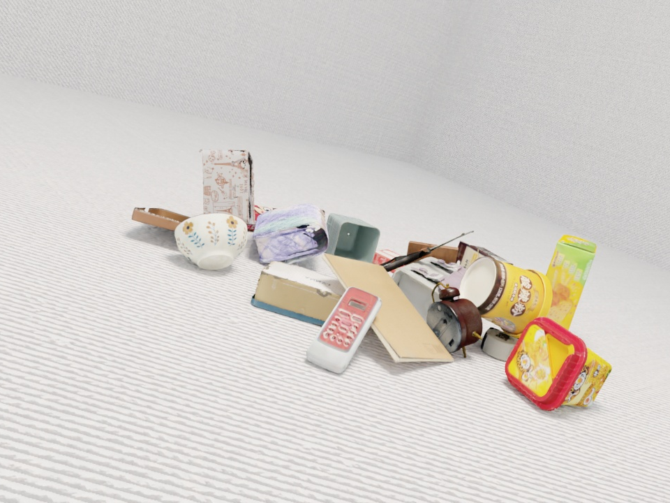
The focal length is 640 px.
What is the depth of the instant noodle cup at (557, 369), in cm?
95.7
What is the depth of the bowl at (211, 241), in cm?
103.0
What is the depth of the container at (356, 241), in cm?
135.3
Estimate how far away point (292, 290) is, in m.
0.95
